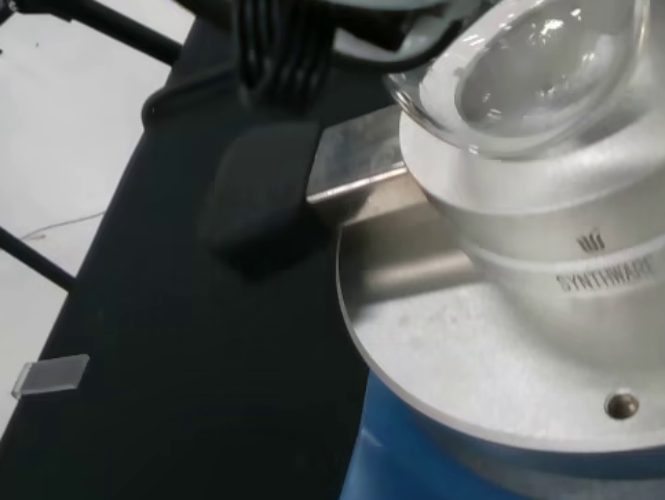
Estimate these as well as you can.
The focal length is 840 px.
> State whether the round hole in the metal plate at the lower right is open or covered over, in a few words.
Open, not covered over
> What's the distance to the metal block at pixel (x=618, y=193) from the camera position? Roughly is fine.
roughly 147 mm
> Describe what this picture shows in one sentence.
A silver metal piece of lab equipment marked SYNTHWARE, with a clear glass vessel on top, stands on a blue base beside a black surface, with blurry dark objects near the top.
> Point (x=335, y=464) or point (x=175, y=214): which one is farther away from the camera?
point (x=175, y=214)
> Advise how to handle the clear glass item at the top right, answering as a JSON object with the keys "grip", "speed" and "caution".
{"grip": "gentle but secure", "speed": "slow", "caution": "it looks like glass, so avoid squeezing it hard or knocking it against the metal"}
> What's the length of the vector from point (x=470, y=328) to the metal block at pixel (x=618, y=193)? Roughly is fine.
roughly 46 mm
